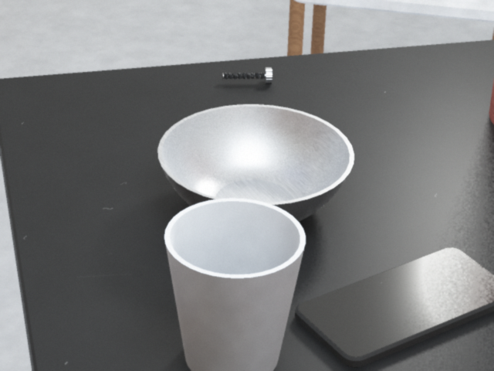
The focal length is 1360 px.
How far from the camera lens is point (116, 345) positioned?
0.886 m

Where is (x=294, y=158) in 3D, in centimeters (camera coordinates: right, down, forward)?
(3.7, -2.1, 106.0)

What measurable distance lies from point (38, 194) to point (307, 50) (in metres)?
2.267

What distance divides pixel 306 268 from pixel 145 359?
0.490ft

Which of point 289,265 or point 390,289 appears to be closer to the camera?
point 289,265

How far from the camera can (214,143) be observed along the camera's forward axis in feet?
3.480

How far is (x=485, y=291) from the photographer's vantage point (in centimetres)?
93.4

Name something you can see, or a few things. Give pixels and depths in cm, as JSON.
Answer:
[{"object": "cup", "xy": [232, 304], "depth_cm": 80.9}, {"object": "bowl", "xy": [256, 158], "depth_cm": 106.7}]

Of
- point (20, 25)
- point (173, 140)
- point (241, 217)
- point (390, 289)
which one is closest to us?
point (241, 217)

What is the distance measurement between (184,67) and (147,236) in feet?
0.882

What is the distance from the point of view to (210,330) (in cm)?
82.7

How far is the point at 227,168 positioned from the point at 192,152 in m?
0.032

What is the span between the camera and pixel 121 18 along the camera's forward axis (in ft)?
11.096

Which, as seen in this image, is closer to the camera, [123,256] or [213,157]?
[123,256]

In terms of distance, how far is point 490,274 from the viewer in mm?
951

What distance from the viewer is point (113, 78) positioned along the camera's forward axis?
1200mm

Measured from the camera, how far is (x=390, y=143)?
1117mm

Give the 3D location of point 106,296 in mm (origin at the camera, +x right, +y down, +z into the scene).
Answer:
(-96, 76, 931)
